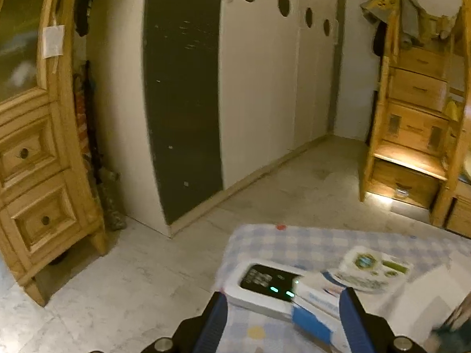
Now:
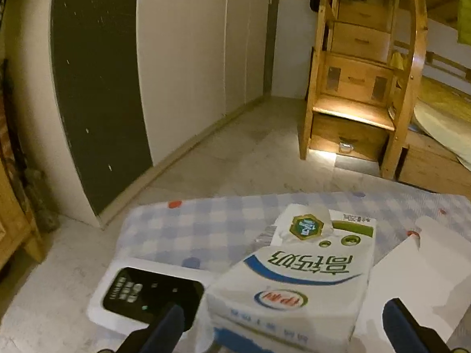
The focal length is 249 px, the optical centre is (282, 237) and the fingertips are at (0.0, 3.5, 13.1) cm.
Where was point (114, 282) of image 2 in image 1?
[248, 272]
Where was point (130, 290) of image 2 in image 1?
[262, 278]
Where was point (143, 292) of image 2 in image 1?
[272, 281]
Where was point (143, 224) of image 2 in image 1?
[257, 238]
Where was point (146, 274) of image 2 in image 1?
[273, 270]
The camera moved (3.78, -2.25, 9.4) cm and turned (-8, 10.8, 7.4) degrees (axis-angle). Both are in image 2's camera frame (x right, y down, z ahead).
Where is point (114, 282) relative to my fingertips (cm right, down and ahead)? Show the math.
Match in image 1: (248, 272)
Lens distortion: too large to triangulate
Depth ≈ 13.9 cm
Right of the camera ≈ -11.5 cm
Down from the camera ≈ 3.1 cm
Offset = (right, down, depth) - fingertips = (-11.5, 3.1, 13.9) - (0.0, 3.5, 13.1) = (-11.5, -0.4, 0.8) cm
Would closing now pinch that exact spot? no
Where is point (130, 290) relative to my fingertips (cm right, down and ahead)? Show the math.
Match in image 1: (262, 278)
Lens distortion: too large to triangulate
Depth ≈ 13.7 cm
Right of the camera ≈ -9.8 cm
Down from the camera ≈ 3.4 cm
Offset = (right, down, depth) - fingertips = (-9.8, 3.4, 13.7) - (0.0, 3.5, 13.1) = (-9.8, -0.1, 0.6) cm
Would closing now pinch that exact spot? no
